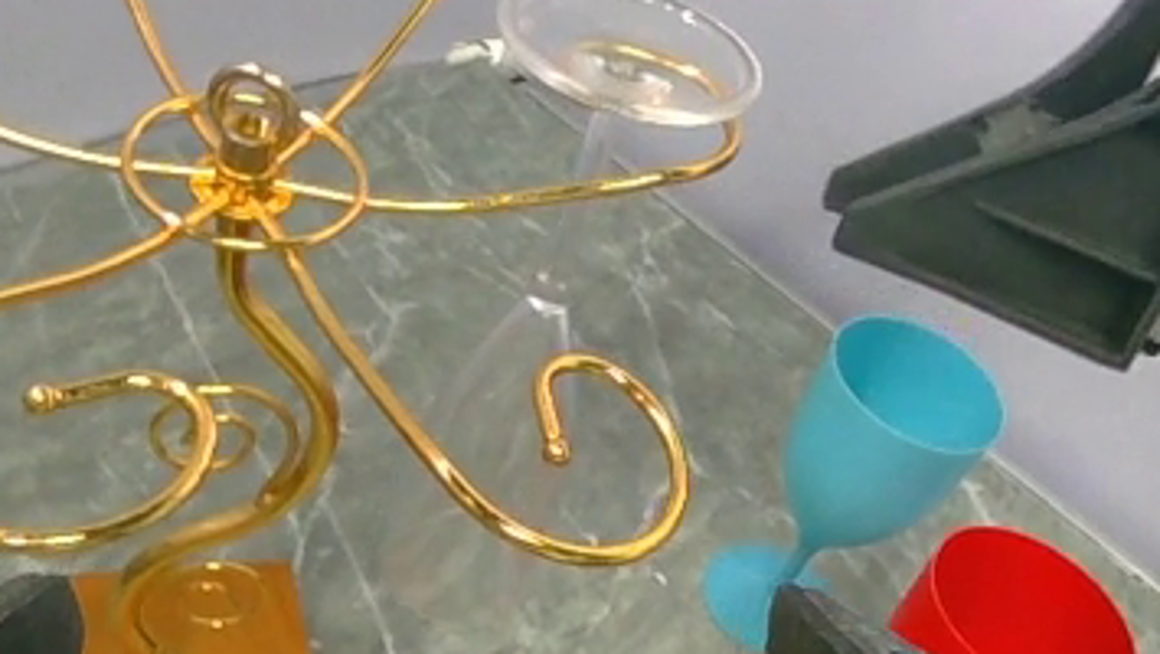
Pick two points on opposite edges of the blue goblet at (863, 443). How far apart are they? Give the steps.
Actual size ≈ 18.3 cm
Edge pixels: (710, 613), (956, 342)
Apparent size = √((956 - 710)² + (613 - 342)²) = 366 px
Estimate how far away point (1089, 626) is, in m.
0.497
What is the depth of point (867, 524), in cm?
57.7
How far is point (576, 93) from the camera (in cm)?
29.7
